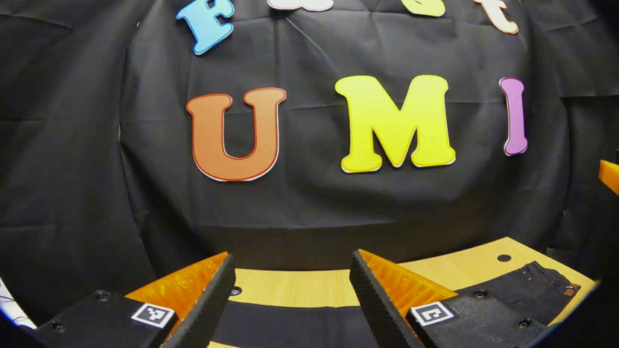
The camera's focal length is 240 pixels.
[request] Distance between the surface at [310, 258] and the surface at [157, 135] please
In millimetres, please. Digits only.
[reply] 638
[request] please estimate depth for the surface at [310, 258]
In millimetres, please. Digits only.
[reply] 658
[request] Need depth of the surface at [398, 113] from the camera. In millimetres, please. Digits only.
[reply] 600
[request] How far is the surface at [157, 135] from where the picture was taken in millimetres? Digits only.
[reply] 636
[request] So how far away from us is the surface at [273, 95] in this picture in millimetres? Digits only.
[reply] 633
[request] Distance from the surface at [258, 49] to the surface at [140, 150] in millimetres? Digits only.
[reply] 532
